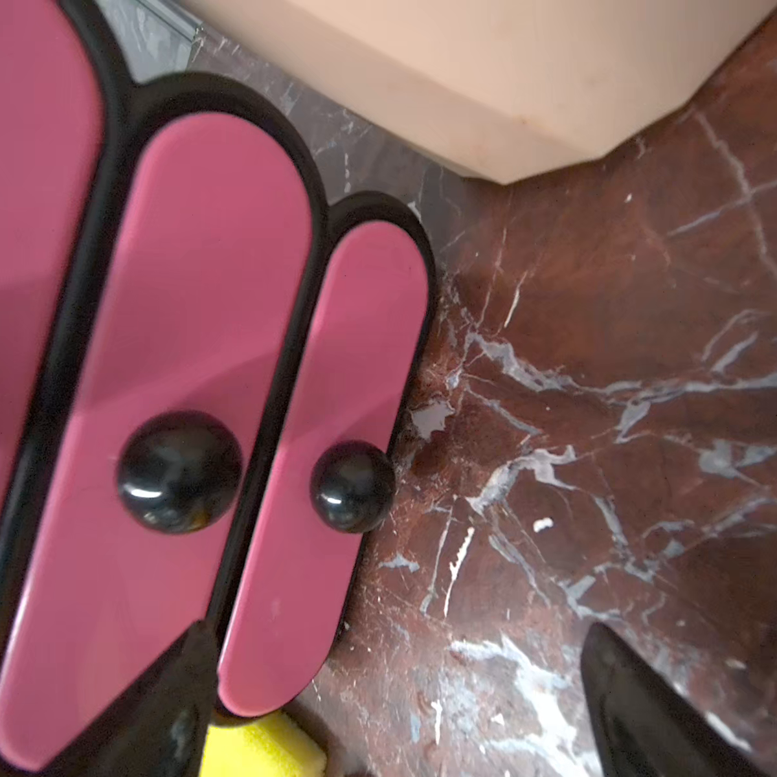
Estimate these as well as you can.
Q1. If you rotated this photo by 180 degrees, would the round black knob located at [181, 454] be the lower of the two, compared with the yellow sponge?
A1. yes

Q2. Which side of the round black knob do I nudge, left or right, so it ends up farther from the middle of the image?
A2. right

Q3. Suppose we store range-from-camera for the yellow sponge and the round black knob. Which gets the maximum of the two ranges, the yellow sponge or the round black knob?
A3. the yellow sponge

